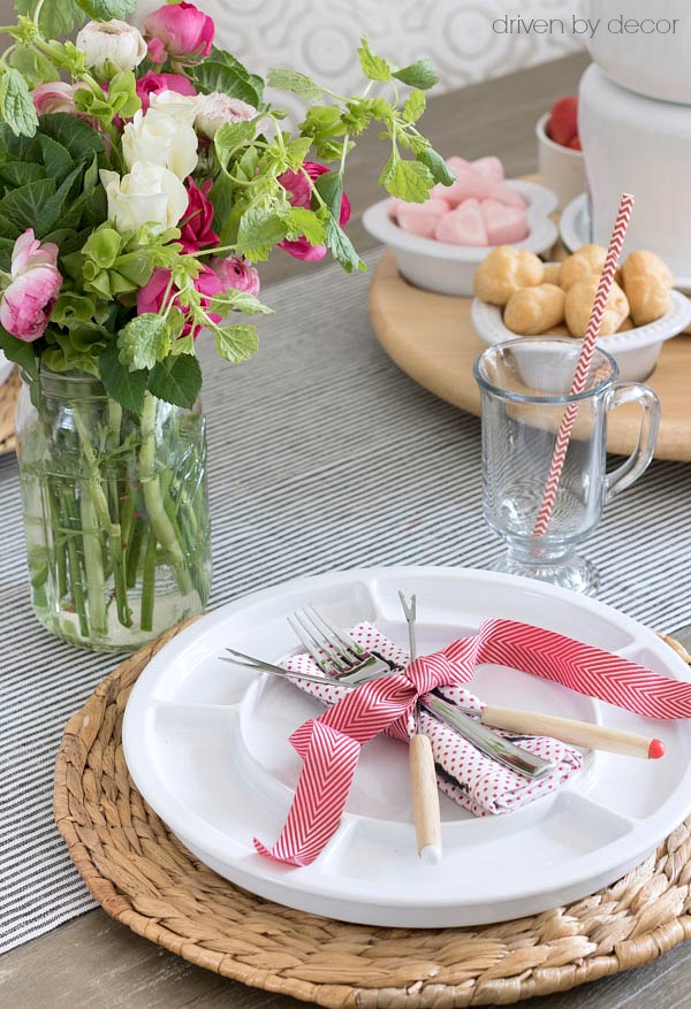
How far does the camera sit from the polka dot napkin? Approximately 38.2 in.
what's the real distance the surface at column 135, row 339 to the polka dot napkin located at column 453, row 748 Approximately 9.6 in.
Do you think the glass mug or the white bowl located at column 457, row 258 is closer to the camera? The glass mug.
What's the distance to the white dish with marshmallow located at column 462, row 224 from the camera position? Approximately 56.9 in.
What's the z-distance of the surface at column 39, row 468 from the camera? Approximately 43.8 in.
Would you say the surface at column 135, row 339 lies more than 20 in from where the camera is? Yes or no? Yes.
